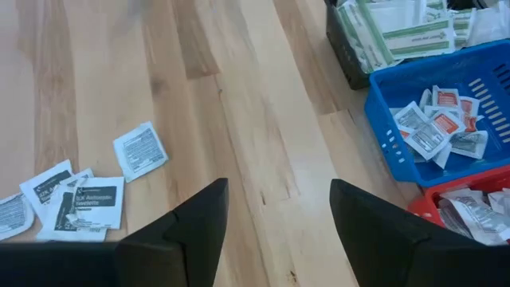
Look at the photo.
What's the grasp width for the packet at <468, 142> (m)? 0.032
